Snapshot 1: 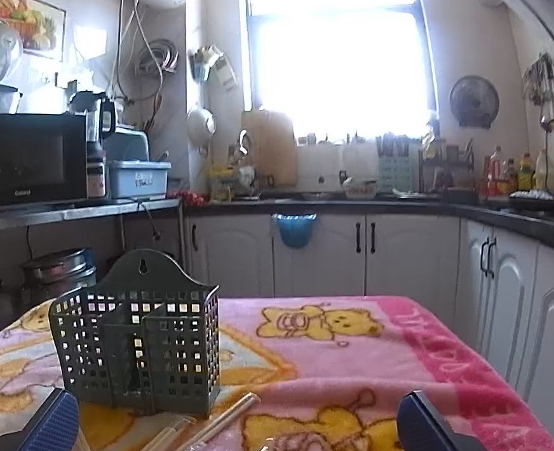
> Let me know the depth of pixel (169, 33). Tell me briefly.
About 6.7 ft from the camera.
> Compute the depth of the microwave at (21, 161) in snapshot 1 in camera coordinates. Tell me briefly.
Maybe 2.9 ft.
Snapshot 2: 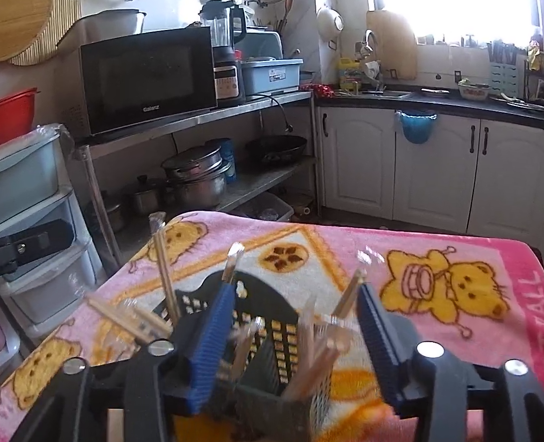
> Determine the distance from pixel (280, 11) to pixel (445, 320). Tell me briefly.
roughly 6.1 ft
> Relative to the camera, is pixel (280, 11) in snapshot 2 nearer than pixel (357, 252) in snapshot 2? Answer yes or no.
No
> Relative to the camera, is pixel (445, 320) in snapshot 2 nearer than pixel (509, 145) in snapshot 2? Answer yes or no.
Yes
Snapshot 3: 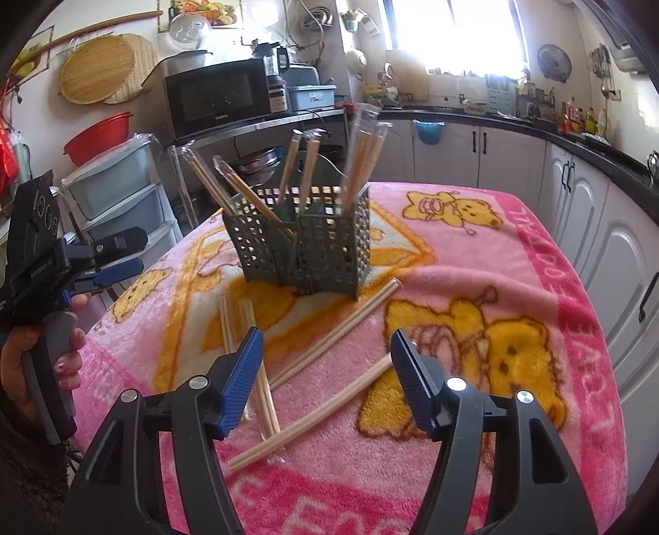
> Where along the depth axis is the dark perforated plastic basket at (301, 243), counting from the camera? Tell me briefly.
0.9 ft.
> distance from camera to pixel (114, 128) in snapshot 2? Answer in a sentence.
It's roughly 2.4 ft from the lens.
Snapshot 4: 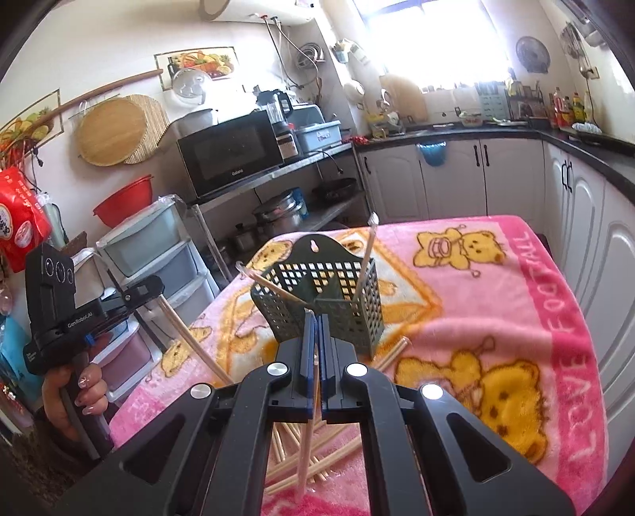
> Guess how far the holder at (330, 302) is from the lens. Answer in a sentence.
It's 1.0 ft away.
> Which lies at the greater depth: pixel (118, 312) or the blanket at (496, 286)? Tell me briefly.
The blanket at (496, 286), I'd say.
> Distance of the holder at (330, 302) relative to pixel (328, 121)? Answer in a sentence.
My estimate is 6.3 ft.
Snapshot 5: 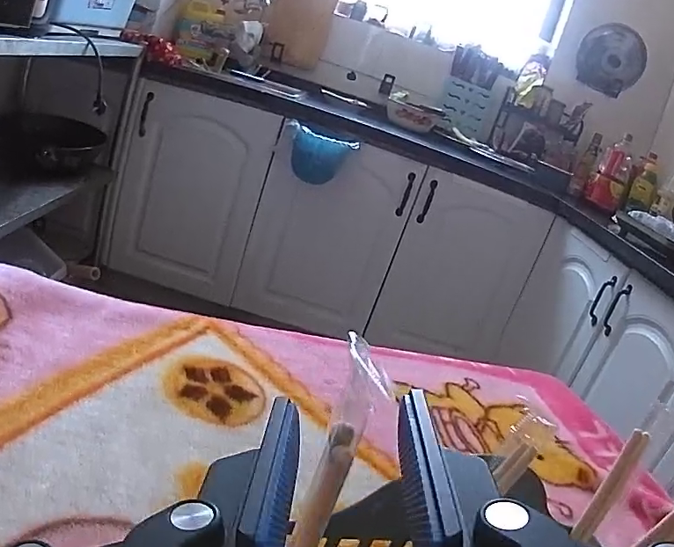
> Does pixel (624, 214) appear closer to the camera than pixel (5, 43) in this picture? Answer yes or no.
No
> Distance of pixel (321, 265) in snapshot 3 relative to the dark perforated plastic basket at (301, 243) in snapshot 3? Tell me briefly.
0.1 ft or so.
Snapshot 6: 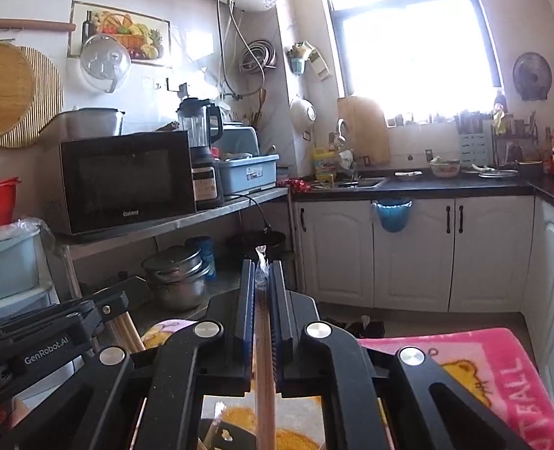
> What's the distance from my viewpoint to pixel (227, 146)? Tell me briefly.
About 5.1 ft.
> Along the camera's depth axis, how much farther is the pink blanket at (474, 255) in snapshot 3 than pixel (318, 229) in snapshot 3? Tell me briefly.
0.2 ft more distance.
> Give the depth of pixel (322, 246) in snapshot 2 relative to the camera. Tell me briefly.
Maybe 1.9 ft.
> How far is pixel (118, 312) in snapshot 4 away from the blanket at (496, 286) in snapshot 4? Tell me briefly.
Best guess: 1.7 ft.
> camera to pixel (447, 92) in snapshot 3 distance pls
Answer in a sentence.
It's roughly 4.6 ft from the lens.
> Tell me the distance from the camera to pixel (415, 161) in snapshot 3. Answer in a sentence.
It's roughly 4.6 ft from the lens.
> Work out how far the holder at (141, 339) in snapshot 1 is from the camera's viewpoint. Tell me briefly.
1.2 ft.
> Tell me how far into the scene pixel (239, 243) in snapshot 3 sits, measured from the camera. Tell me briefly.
Estimated at 1.1 ft.
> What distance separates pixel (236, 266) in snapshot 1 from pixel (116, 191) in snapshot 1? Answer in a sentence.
I get 2.1 ft.
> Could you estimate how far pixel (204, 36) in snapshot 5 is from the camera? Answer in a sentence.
That's 5.5 ft.
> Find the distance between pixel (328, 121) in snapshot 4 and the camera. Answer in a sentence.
That's 5.8 ft.
